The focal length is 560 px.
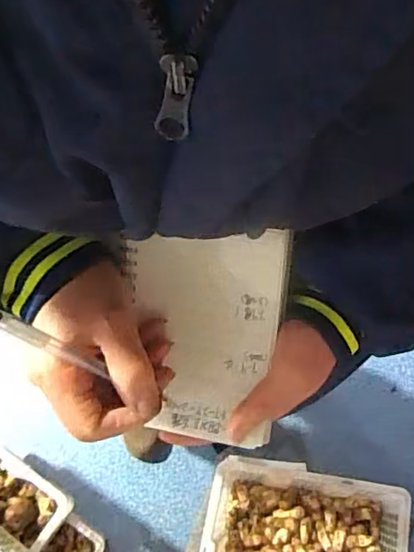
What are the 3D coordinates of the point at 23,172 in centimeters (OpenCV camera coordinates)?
(-6.8, -3.9, 22.4)

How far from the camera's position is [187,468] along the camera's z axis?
48.94 inches

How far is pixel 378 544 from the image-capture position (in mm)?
976

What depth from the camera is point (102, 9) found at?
164 millimetres

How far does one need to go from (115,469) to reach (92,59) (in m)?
1.221

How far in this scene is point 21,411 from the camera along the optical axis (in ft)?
4.362

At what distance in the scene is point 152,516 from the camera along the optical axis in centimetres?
122.7

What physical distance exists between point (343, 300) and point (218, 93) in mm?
210

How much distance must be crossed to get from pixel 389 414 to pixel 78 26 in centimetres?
123.1

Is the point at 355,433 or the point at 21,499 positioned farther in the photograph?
the point at 355,433

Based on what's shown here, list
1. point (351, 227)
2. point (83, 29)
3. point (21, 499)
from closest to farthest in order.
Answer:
point (83, 29), point (351, 227), point (21, 499)

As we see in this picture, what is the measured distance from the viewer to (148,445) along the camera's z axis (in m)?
1.249

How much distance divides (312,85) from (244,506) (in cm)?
104.3

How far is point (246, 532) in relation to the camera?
3.411 feet

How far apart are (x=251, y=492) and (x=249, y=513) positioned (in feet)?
0.155

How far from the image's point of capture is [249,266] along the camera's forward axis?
1.169 feet

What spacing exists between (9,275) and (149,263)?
0.085 metres

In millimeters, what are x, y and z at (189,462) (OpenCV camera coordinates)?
(-37, 420, 1248)

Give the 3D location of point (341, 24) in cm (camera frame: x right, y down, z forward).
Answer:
(3.7, -6.9, 15.2)

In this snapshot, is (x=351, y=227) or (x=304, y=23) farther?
(x=351, y=227)

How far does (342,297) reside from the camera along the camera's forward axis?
35.4cm

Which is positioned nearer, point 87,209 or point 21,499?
point 87,209

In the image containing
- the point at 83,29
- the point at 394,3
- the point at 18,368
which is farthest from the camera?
the point at 18,368
